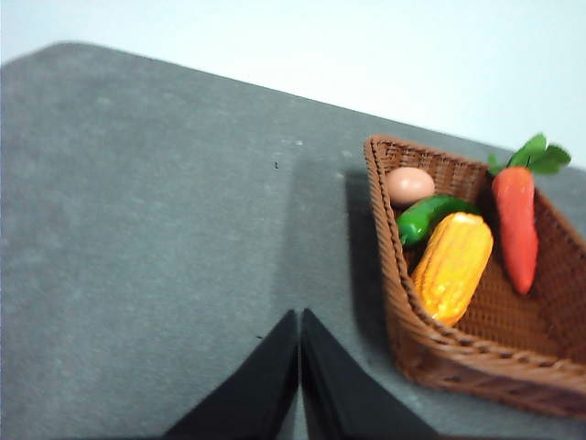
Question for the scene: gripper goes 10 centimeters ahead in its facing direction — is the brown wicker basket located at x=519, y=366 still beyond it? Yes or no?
no
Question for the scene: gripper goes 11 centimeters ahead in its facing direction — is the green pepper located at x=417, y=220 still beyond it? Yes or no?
yes
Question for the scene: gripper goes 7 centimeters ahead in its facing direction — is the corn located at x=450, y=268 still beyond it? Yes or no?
yes
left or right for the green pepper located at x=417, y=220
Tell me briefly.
Right, judging by the image.
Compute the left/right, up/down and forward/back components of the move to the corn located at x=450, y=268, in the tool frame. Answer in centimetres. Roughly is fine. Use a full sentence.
Shift 10 centimeters to the right, 6 centimeters down and 16 centimeters forward.
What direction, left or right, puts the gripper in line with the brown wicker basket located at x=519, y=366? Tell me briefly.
Right, that's it.
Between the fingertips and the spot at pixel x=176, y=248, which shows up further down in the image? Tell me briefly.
In the image, the fingertips appear further down.
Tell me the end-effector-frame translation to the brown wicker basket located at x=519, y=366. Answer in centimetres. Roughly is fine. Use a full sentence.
It's 11 centimeters to the right, 8 centimeters down and 7 centimeters forward in the gripper's frame.
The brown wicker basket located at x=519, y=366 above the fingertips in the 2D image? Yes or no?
No.
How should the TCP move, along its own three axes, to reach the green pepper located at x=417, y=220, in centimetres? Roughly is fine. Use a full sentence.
It's 10 centimeters to the right, 6 centimeters down and 24 centimeters forward.
